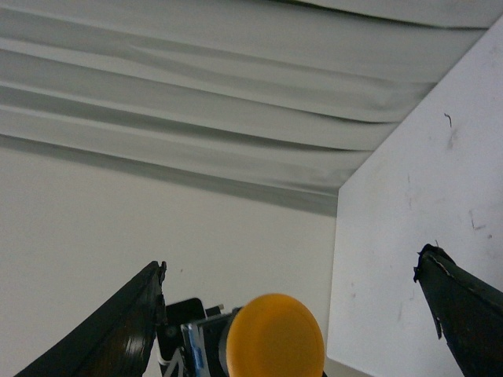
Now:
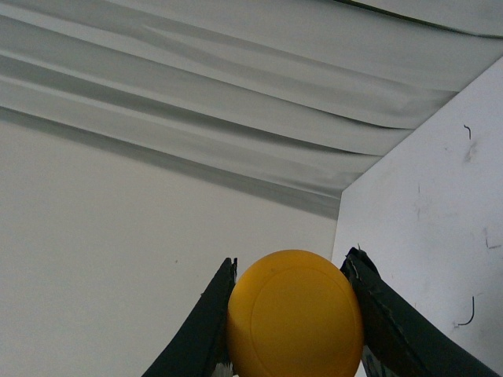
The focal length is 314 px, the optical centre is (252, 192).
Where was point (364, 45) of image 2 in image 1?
[340, 47]
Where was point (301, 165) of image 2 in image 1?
[295, 166]
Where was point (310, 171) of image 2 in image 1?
[305, 171]
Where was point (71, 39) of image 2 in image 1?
[62, 64]
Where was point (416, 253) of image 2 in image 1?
[411, 241]
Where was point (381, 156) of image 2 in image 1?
[372, 151]
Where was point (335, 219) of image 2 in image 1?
[334, 216]
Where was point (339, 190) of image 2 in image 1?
[336, 188]
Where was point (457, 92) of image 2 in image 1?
[435, 83]
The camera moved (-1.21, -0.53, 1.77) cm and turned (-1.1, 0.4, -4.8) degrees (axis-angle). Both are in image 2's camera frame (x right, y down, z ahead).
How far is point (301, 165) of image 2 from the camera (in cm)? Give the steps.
Match in image 1: (295, 166)
Lens distortion: small
Without the rotation = (295, 166) rotated by (1.1, -0.4, 4.8) degrees = (295, 164)
Disparity in x = 295 − 301 = -6 px, too small to triangulate
Estimated depth ≈ 82.5 cm
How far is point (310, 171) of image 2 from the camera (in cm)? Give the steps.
Match in image 1: (305, 171)
Lens distortion: small
Without the rotation = (305, 171) rotated by (1.1, -0.4, 4.8) degrees = (305, 169)
Disparity in x = 305 − 310 = -5 px, too small to triangulate
Estimated depth ≈ 85.1 cm
